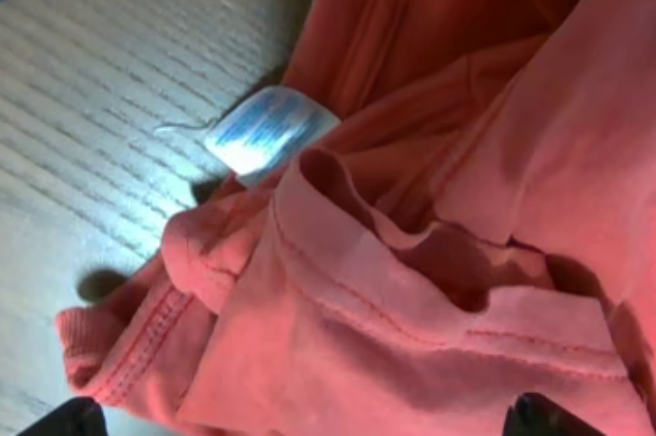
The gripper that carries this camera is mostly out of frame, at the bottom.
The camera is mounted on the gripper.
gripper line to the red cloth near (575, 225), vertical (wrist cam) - Up: 0.9 cm.
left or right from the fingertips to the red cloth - Right.
